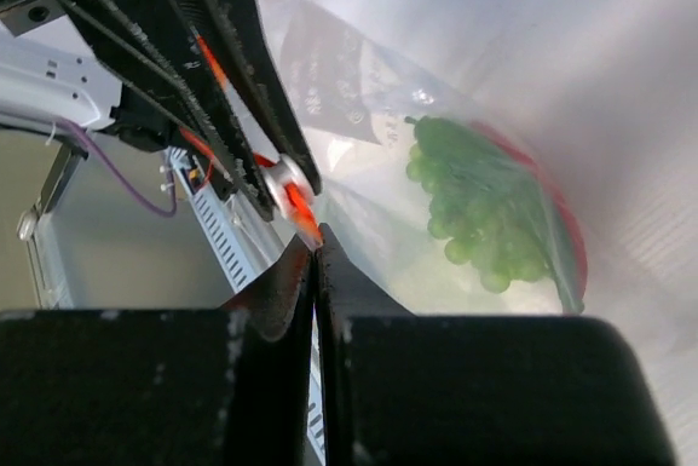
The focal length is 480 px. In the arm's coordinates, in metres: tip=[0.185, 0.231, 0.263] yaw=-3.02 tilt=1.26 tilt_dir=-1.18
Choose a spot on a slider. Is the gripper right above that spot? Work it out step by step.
Slider: at (283, 184)
Where the gripper would land: (533, 282)
Gap right in the image: about 0.005 m (as if seen from straight overhead; perspective puts the point's pixel left of the landing spot)
Gap up in the image: about 0.013 m
Image right, in the arm's axes = (cos(yaw), sin(yaw)) = (cos(-3.02), sin(-3.02)) = (-0.993, -0.121)
Image up, in the arm's axes = (-sin(yaw), cos(yaw)) = (0.121, -0.993)
Move = gap right * image right + gap up * image up = 0.005 * (-0.993, -0.121) + 0.013 * (0.121, -0.993) = (-0.003, -0.014) m
New position = tip + move = (0.185, 0.231) + (-0.003, -0.014) = (0.182, 0.217) m
Distance to move = sqrt((-0.003)^2 + (-0.014)^2) = 0.014 m
Lined up (within 0.02 m)? 0.014 < 0.02, so yes
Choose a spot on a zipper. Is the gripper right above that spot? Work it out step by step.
Zipper: at (303, 211)
Where the gripper would land: (533, 282)
Gap right in the image: about 0.009 m (as if seen from straight overhead; perspective puts the point's pixel left of the landing spot)
Gap up in the image: about 0.005 m
Image right, in the arm's axes = (cos(yaw), sin(yaw)) = (cos(-3.02), sin(-3.02)) = (-0.993, -0.121)
Image up, in the arm's axes = (-sin(yaw), cos(yaw)) = (0.121, -0.993)
Move = gap right * image right + gap up * image up = 0.009 * (-0.993, -0.121) + 0.005 * (0.121, -0.993) = (-0.008, -0.006) m
New position = tip + move = (0.185, 0.231) + (-0.008, -0.006) = (0.177, 0.225) m
Distance to move = sqrt((-0.008)^2 + (-0.006)^2) = 0.010 m
Lined up (within 0.02 m)? 0.010 < 0.02, so yes
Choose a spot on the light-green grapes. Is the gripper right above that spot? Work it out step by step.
Light-green grapes: at (480, 208)
Where the gripper would land: (533, 282)
Gap right in the image: about -0.030 m
Gap up in the image: about 0.056 m
Image right, in the arm's axes = (cos(yaw), sin(yaw)) = (cos(-3.02), sin(-3.02)) = (-0.993, -0.121)
Image up, in the arm's axes = (-sin(yaw), cos(yaw)) = (0.121, -0.993)
Move = gap right * image right + gap up * image up = -0.030 * (-0.993, -0.121) + 0.056 * (0.121, -0.993) = (0.037, -0.052) m
New position = tip + move = (0.185, 0.231) + (0.037, -0.052) = (0.222, 0.179) m
Distance to move = sqrt(0.037^2 + (-0.052)^2) = 0.064 m
Lined up (within 0.02 m)? 0.064 >= 0.02, so no
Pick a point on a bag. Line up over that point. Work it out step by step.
Bag: at (365, 93)
Where the gripper would land: (533, 282)
Gap right in the image: about -0.134 m
Gap up in the image: about 0.188 m
Image right, in the arm's axes = (cos(yaw), sin(yaw)) = (cos(-3.02), sin(-3.02)) = (-0.993, -0.121)
Image up, in the arm's axes = (-sin(yaw), cos(yaw)) = (0.121, -0.993)
Move = gap right * image right + gap up * image up = -0.134 * (-0.993, -0.121) + 0.188 * (0.121, -0.993) = (0.156, -0.170) m
New position = tip + move = (0.185, 0.231) + (0.156, -0.170) = (0.341, 0.061) m
Distance to move = sqrt(0.156^2 + (-0.170)^2) = 0.231 m
Already lined up (within 0.02 m)? 0.231 >= 0.02, so no
